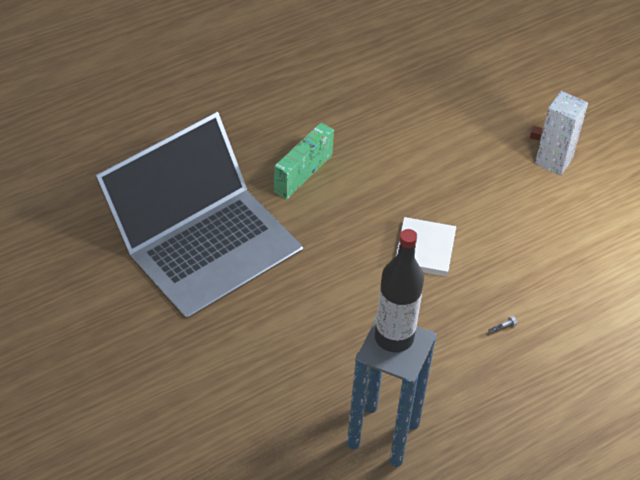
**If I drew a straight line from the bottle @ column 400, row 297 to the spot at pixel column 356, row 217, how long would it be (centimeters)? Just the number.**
77

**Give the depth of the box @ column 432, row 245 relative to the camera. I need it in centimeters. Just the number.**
306

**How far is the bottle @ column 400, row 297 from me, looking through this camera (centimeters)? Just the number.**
238

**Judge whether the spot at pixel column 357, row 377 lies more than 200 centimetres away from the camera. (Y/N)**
Y

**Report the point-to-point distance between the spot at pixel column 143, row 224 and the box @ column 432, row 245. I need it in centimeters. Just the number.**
66

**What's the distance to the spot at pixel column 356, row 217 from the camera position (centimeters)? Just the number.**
313

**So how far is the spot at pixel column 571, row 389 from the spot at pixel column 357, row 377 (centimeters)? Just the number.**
57

